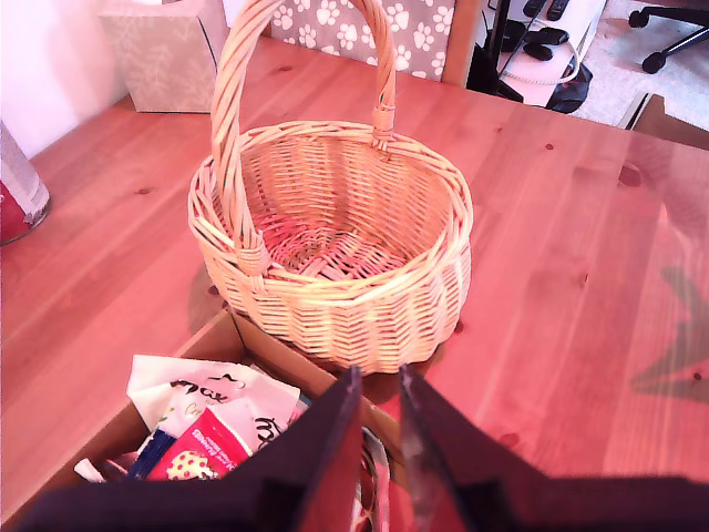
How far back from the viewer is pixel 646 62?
6.304 feet

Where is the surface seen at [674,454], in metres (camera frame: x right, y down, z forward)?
(0.223, 0.131, 0.360)

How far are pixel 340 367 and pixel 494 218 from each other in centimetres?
24.8

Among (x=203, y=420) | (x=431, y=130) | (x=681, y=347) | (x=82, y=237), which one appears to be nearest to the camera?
(x=203, y=420)

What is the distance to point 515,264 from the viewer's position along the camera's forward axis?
0.473 metres

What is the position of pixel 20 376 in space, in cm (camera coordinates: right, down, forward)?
(-27.7, 8.4, 40.7)

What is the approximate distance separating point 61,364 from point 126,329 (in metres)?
0.055

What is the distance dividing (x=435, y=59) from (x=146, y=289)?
45.7 cm

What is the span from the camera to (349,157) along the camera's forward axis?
1.402ft

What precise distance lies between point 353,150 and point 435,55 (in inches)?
12.13

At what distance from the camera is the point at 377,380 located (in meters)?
0.401

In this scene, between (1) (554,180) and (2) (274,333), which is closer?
(2) (274,333)

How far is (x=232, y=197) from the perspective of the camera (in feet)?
0.900

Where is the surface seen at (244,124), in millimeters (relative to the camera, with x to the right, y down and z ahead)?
(-145, -181, 618)

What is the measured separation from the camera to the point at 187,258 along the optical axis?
0.483m

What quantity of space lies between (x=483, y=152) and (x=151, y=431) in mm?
442

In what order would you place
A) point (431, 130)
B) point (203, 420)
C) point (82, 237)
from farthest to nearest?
1. point (431, 130)
2. point (82, 237)
3. point (203, 420)

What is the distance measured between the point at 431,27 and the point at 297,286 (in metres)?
0.468

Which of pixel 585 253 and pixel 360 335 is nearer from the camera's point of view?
pixel 360 335

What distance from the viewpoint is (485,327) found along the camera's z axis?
0.429 meters

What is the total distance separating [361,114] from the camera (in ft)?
2.058

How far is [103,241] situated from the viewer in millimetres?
499
